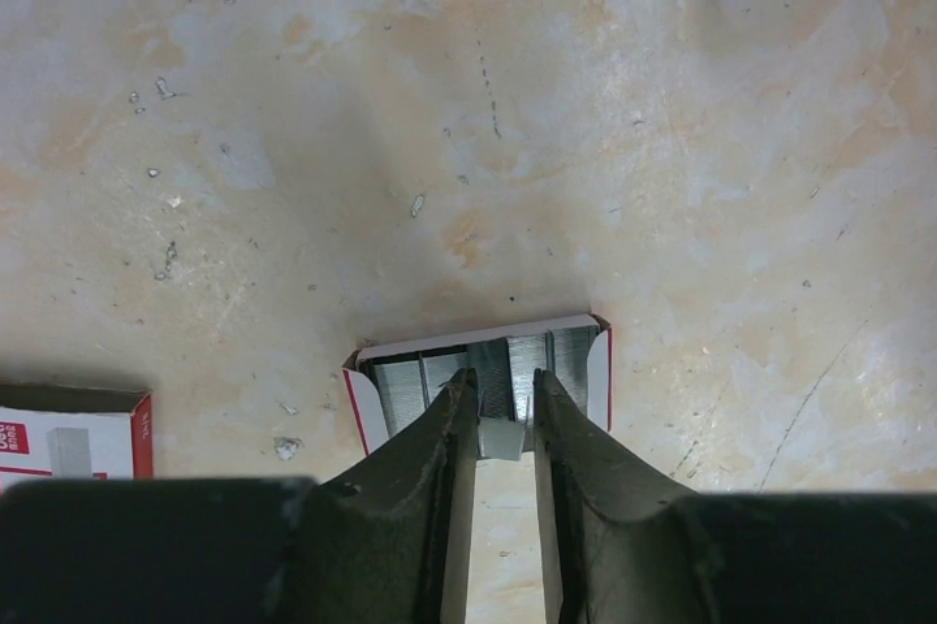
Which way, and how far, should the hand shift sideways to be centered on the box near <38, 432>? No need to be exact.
left 0.12 m

